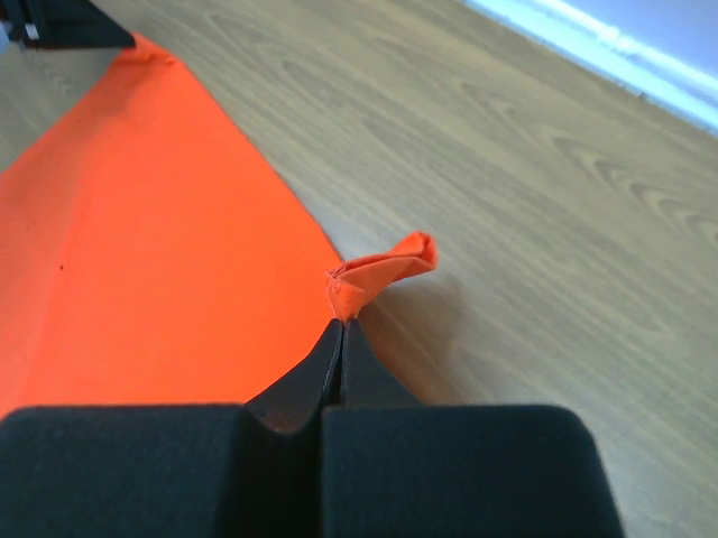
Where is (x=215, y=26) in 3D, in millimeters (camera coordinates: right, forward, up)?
(-153, 461, 259)

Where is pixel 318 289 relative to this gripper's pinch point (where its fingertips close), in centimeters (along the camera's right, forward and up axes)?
(-2.8, 19.7, 0.6)

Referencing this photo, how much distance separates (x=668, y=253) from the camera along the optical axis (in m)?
0.294

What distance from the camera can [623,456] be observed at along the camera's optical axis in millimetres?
267

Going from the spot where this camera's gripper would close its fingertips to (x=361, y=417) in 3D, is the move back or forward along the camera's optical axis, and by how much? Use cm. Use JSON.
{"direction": "back", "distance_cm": 11.5}

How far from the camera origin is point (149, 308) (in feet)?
1.234

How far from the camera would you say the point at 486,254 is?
323mm

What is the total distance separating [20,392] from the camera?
0.383 m

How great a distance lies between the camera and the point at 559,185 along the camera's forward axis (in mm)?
325

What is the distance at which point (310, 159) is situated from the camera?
385mm

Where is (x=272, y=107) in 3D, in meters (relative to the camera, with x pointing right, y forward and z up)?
(-0.083, 0.412, 0.154)

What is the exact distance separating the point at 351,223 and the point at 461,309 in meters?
0.111

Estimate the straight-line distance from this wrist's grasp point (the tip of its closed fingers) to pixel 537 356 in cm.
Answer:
19.5

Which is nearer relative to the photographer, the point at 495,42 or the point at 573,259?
the point at 573,259

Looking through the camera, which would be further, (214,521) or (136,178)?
(136,178)

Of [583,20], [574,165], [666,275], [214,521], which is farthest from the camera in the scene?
[583,20]

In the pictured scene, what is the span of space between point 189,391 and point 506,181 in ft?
0.964

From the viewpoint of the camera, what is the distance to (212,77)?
0.441 m

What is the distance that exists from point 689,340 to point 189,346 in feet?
1.166

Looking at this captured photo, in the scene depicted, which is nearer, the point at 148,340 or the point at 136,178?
the point at 148,340

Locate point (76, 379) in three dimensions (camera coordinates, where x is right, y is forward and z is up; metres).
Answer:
(-0.242, 0.373, -0.091)

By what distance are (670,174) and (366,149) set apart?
225 mm

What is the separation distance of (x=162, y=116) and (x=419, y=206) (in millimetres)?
282

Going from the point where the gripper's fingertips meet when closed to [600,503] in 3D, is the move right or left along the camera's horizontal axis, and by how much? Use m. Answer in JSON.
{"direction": "right", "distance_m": 0.021}

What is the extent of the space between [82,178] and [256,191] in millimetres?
197

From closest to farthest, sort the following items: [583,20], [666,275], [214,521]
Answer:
1. [214,521]
2. [666,275]
3. [583,20]

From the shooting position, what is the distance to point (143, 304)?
379 millimetres
